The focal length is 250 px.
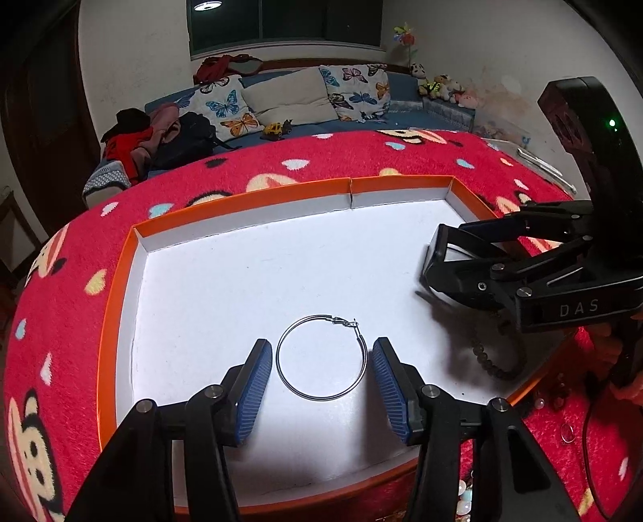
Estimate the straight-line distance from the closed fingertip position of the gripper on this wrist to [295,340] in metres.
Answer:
0.015

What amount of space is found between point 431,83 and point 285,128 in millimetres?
1536

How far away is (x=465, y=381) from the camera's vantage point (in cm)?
11.8

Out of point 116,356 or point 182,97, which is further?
point 182,97

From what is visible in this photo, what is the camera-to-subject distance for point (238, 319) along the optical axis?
14.1 cm

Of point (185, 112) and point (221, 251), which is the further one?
point (185, 112)

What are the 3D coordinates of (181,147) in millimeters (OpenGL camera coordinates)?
(-691, 644, -939)

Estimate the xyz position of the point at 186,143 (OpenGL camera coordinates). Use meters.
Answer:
(-0.669, 0.667, -0.947)

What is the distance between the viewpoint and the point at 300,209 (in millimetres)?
194

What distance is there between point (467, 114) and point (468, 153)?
5.663 feet

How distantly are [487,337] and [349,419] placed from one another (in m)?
0.105

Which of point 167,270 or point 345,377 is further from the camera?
point 167,270

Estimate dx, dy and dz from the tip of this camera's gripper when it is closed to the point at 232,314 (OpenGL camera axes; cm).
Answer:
(-5.4, 1.3, -1.2)

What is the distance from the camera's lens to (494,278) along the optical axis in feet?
0.339

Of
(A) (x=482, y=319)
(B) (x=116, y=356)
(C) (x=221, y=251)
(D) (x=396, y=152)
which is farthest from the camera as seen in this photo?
(D) (x=396, y=152)

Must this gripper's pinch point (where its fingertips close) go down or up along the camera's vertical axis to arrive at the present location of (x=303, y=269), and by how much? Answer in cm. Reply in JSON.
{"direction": "up", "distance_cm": 4.1}

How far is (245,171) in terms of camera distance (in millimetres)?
261

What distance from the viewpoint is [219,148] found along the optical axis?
105.8 centimetres

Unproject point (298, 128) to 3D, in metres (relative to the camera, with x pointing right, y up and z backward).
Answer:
(-0.143, 0.906, -1.279)

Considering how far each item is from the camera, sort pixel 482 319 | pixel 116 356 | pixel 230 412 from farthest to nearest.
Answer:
pixel 482 319, pixel 116 356, pixel 230 412

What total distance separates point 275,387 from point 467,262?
125mm

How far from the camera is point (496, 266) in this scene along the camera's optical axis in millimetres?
104

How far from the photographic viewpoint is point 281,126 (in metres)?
1.178

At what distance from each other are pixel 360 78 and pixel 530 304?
6.441 feet

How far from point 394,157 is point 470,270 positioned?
233 millimetres

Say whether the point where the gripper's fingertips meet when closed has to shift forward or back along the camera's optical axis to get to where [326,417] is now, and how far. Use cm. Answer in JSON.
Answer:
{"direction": "back", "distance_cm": 2.2}

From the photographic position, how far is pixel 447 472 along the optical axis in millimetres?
43
